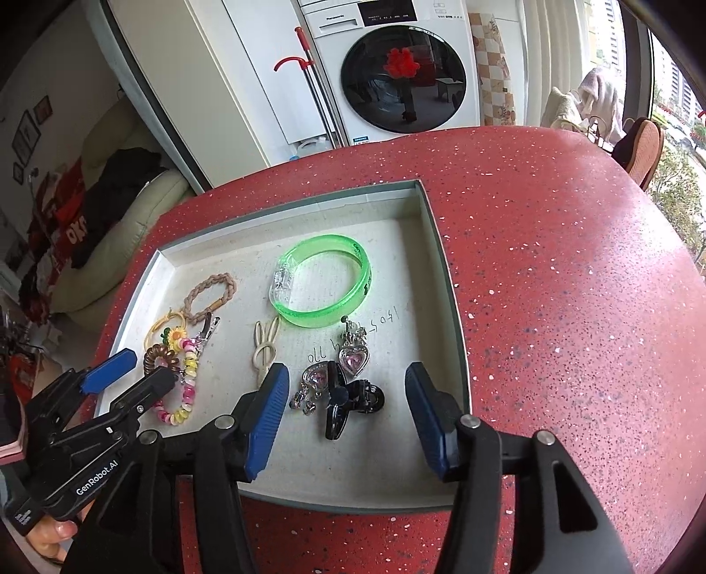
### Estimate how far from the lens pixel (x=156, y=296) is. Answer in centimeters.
25.2 cm from the camera.

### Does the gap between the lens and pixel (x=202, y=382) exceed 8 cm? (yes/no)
Yes.

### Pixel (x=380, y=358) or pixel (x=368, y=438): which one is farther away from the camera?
Looks like pixel (x=380, y=358).

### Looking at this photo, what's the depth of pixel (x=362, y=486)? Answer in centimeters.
That's 11.8 cm.

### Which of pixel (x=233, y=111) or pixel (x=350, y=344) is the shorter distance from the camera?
Pretty sure it's pixel (x=350, y=344).

